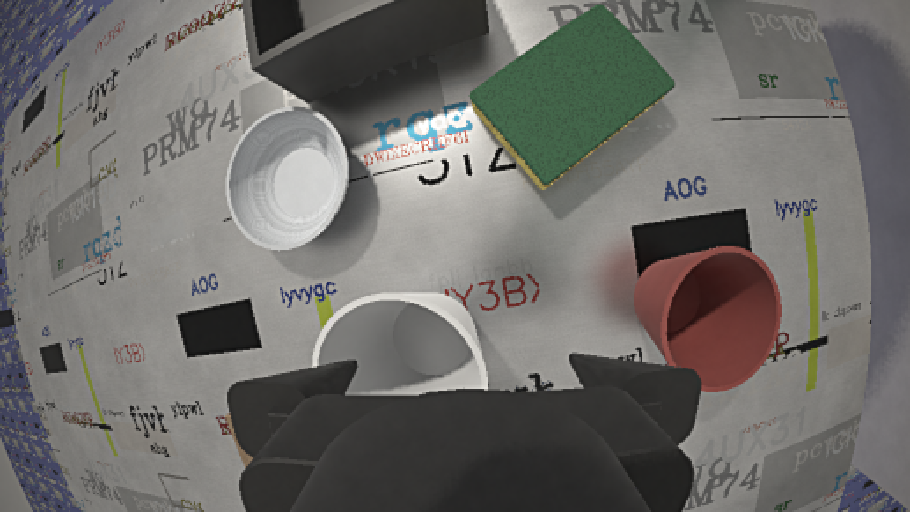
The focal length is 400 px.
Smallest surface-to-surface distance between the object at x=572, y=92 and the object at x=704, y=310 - 79 mm
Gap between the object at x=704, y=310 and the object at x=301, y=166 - 190 mm
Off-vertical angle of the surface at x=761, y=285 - 9°
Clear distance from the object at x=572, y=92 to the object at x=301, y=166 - 82 mm
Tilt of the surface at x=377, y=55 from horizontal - 90°
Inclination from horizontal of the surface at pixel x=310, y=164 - 0°
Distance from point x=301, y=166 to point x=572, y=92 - 191 mm
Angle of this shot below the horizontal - 82°
